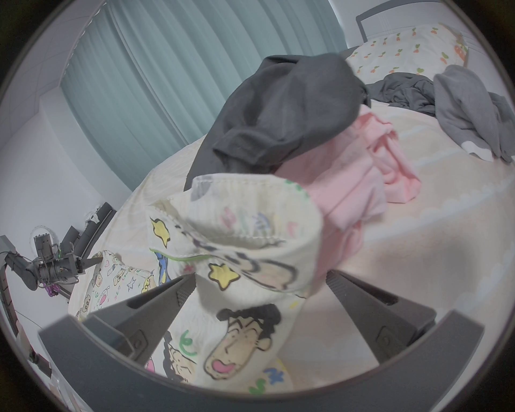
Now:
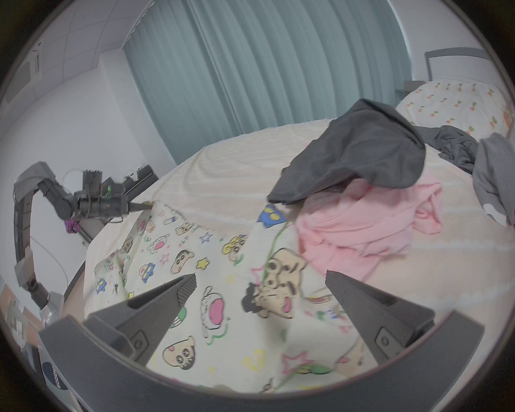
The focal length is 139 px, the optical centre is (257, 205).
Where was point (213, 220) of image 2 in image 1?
[142, 258]
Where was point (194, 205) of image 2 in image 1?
[131, 242]
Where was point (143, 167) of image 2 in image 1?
[101, 206]
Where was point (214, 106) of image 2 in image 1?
[155, 123]
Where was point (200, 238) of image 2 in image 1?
[127, 285]
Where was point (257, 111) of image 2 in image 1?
[198, 118]
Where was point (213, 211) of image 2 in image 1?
[143, 246]
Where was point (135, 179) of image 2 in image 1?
[96, 220]
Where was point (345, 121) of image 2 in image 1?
[243, 87]
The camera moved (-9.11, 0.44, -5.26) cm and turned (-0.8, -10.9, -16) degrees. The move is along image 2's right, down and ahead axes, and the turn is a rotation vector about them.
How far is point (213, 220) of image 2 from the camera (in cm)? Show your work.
Match in image 1: (142, 258)
Lens distortion: too large to triangulate
Depth ≈ 28.9 cm
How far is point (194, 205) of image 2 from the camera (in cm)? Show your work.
Match in image 1: (131, 242)
Lens distortion: too large to triangulate
Depth ≈ 37.7 cm
